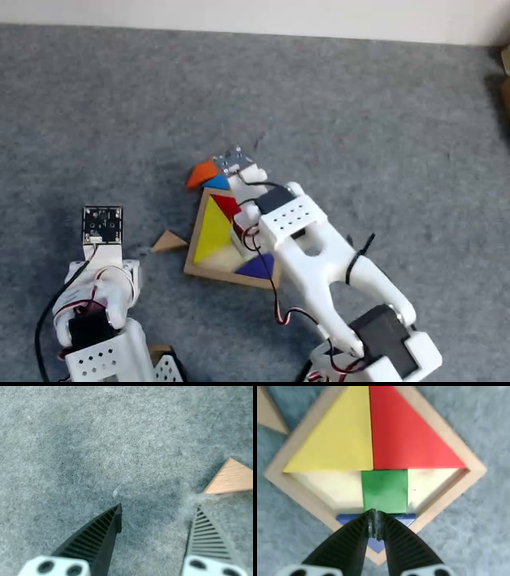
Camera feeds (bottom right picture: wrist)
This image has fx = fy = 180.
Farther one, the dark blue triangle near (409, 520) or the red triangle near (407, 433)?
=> Looking at the dark blue triangle near (409, 520) and the red triangle near (407, 433), the one further back is the dark blue triangle.
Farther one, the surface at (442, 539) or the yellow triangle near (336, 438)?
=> Looking at the surface at (442, 539) and the yellow triangle near (336, 438), the one further back is the surface at (442, 539).
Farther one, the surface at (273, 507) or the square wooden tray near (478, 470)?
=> Looking at the surface at (273, 507) and the square wooden tray near (478, 470), the one further back is the surface at (273, 507).
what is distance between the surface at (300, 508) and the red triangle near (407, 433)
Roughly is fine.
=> The 3D distance between the surface at (300, 508) and the red triangle near (407, 433) comes to 11 centimetres.
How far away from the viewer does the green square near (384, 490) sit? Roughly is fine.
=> Along the camera's viewing axis, the green square near (384, 490) is 14 centimetres out.
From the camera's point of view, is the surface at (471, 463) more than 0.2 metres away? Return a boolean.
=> false
